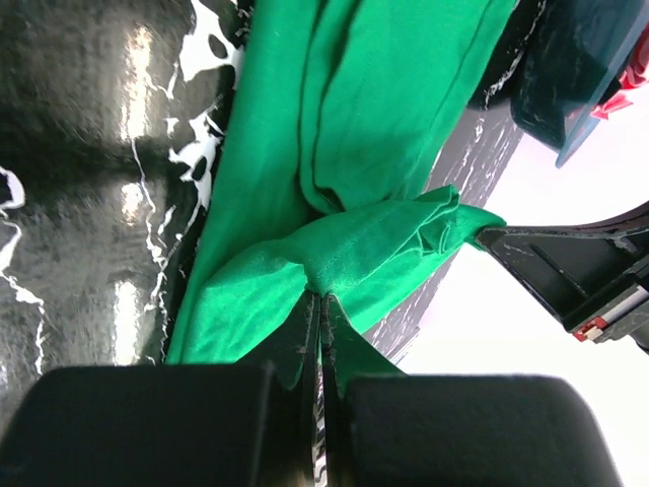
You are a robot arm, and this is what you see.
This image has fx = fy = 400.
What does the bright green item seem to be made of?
Soft fabric
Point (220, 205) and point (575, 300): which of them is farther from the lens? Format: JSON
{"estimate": "point (575, 300)"}
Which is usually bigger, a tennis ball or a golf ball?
A tennis ball
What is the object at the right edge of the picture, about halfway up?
It is a black mechanical device that looks like another gripper, with a small red and white part on it.
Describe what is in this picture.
A gripper's dark jaws are pinching a folded green cloth on a black surface with white marble-like veins, while another dark device touches the cloth's far corner.
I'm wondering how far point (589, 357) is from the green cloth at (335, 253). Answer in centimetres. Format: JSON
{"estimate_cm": 74.9}
